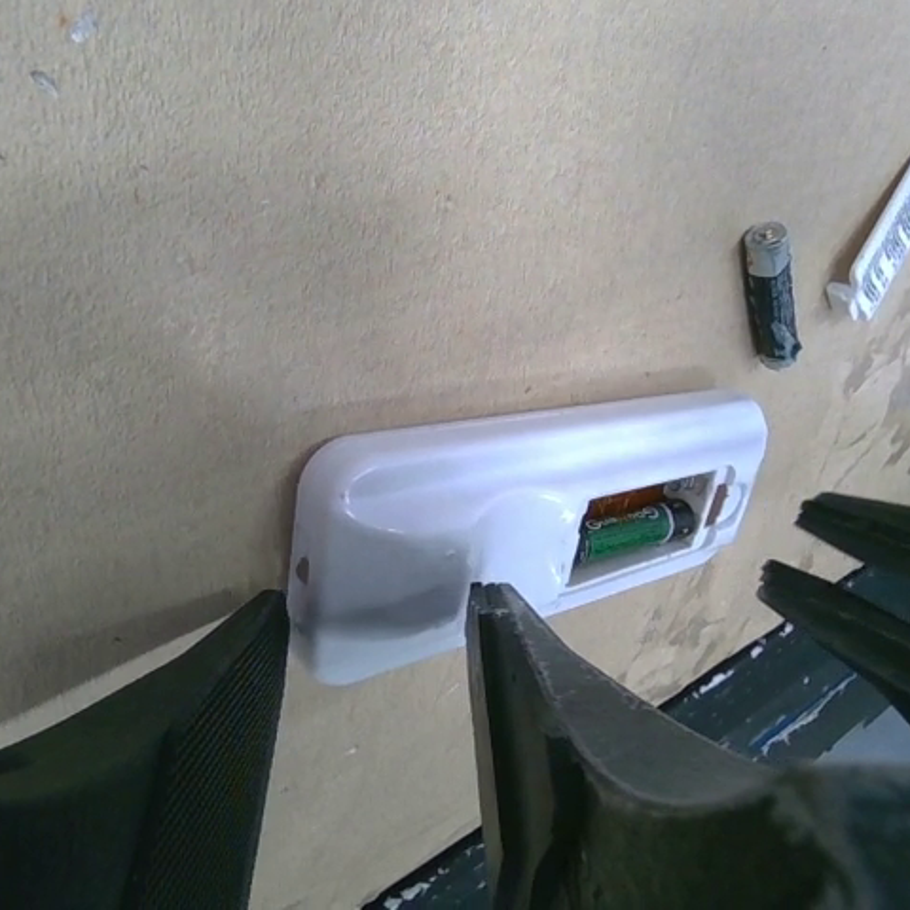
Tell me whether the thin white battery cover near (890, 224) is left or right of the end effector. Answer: Right.
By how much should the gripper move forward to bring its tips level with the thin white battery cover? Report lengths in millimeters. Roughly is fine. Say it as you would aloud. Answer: One hundred twenty-one millimetres.
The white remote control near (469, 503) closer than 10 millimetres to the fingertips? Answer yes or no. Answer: No.
